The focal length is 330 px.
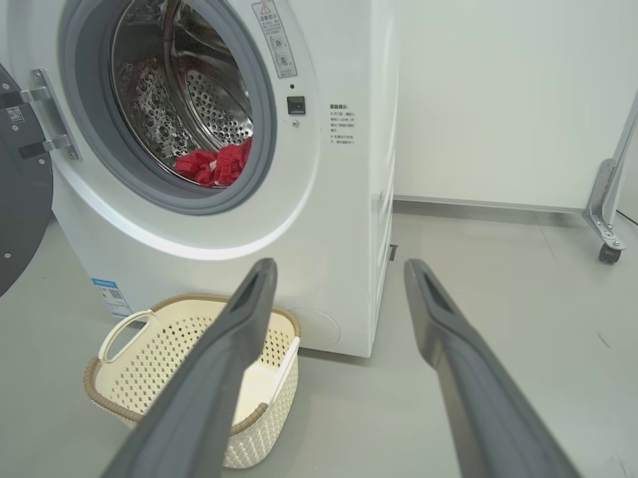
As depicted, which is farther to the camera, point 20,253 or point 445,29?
point 445,29

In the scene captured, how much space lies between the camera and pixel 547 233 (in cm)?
96.2

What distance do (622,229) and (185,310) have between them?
124.0 cm

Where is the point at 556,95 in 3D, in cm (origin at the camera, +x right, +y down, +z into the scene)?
(59.0, -35.7, 80.1)

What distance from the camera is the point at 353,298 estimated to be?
19.99 inches

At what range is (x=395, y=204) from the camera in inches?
47.66

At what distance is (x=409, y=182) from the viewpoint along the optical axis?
101.8cm

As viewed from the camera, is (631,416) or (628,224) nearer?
(631,416)

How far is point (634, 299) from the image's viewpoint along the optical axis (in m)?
0.687

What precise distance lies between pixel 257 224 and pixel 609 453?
62.3cm

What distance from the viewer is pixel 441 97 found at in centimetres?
88.2

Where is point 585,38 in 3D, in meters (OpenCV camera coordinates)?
(0.612, -0.463, 0.734)

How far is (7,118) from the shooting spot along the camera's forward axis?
442 millimetres

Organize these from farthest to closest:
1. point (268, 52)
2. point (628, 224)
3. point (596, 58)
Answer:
1. point (628, 224)
2. point (596, 58)
3. point (268, 52)

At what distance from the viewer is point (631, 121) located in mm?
769

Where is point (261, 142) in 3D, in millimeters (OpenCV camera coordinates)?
(-75, -125, 431)

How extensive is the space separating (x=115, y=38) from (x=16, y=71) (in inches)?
5.60

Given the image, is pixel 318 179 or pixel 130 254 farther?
pixel 130 254

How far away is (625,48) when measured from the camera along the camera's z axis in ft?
2.356

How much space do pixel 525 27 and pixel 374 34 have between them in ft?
2.150

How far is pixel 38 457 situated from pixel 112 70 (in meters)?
0.620

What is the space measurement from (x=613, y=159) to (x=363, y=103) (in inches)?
33.80

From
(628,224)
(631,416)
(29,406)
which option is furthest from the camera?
(628,224)
